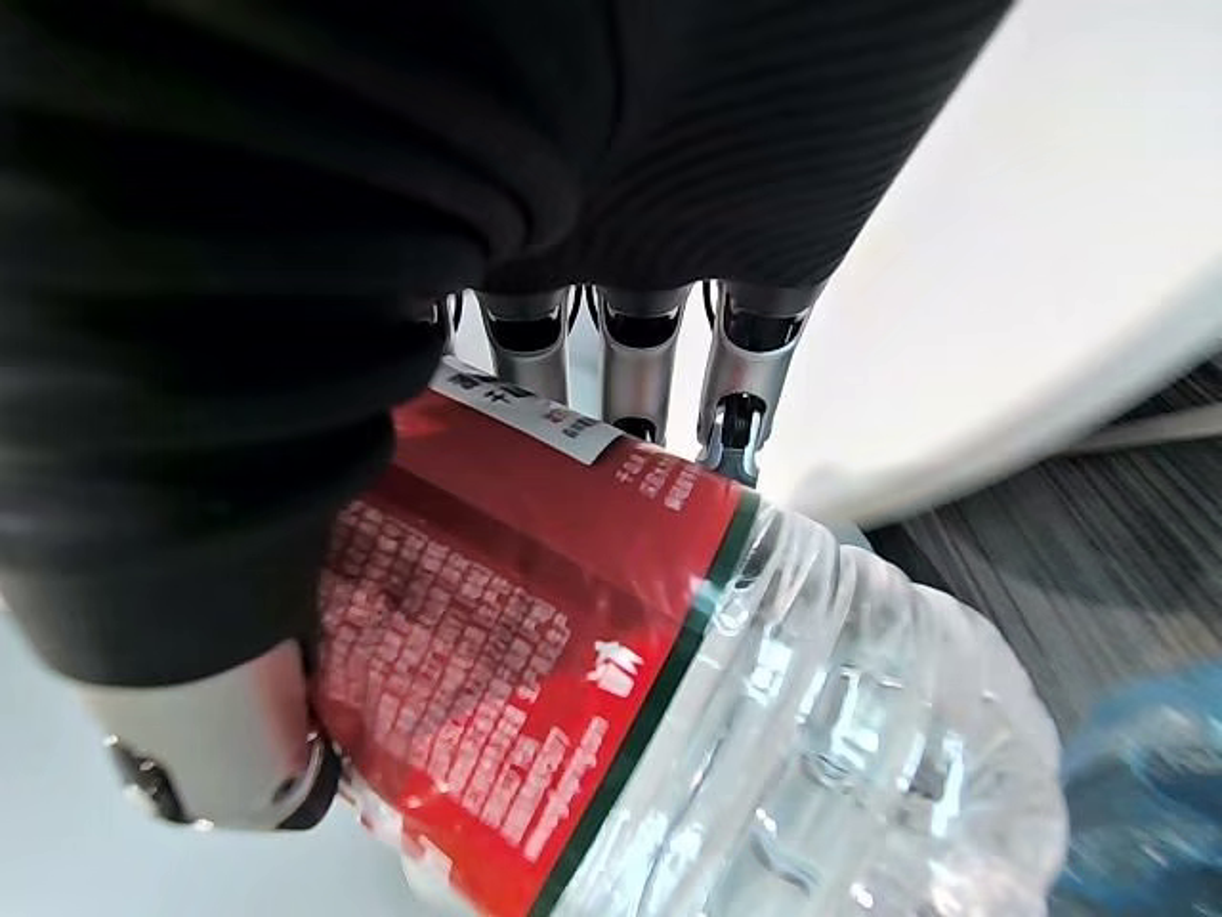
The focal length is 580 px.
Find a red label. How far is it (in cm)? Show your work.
Position in the image: (510, 583)
Edge pixels: (401, 813), (566, 454)
Apparent size = sqrt((566 - 401)**2 + (813 - 454)**2) = 395 px
True size ~ 5.5 cm
Depth = focal length * true size / apparent size = 580 * 5.5 / 395 = 8.1 cm
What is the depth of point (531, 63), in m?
0.045
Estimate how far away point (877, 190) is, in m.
0.069
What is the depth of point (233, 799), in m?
0.076
